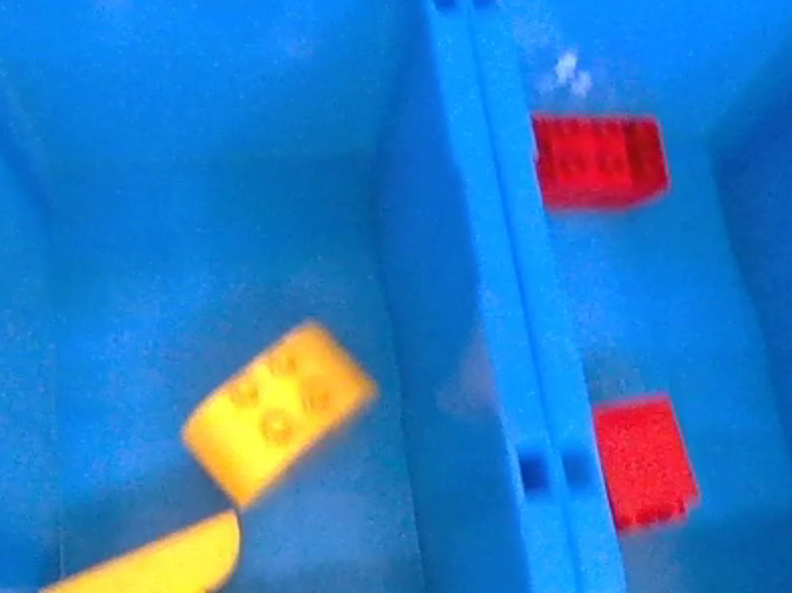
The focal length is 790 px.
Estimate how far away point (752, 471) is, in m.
0.31
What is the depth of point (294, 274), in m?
0.31
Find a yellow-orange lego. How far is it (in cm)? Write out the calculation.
Location: (302, 386)
Opposite edges: (206, 470), (344, 353)
Size in the image = √((344 - 206)² + (470 - 353)²) = 181 px
True size ≈ 6.0 cm
Distance from the camera = focal length × true size / size in the image = 790 × 6.0 / 181 = 26.2 cm
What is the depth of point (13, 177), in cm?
26.3
